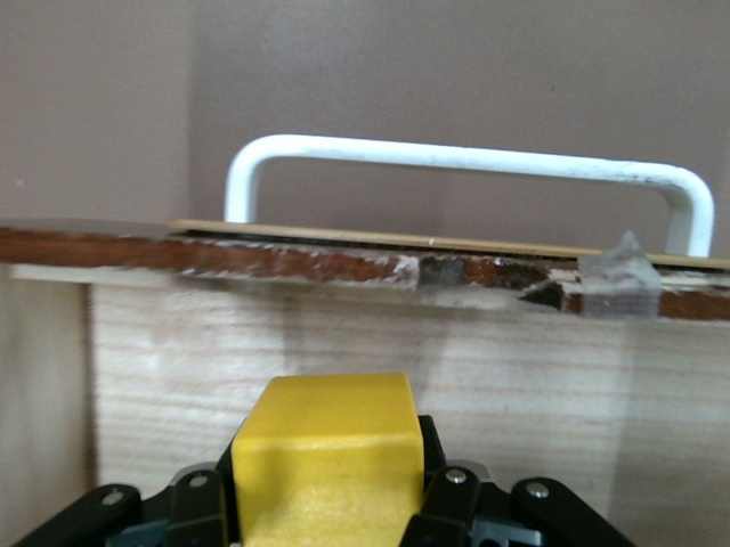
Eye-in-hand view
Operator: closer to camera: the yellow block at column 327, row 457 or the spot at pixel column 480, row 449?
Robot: yellow block at column 327, row 457
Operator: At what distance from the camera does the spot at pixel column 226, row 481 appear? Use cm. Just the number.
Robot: 12
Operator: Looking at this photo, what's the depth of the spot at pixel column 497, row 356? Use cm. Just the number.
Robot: 19
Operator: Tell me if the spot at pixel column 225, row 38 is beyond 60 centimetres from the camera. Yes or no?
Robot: no
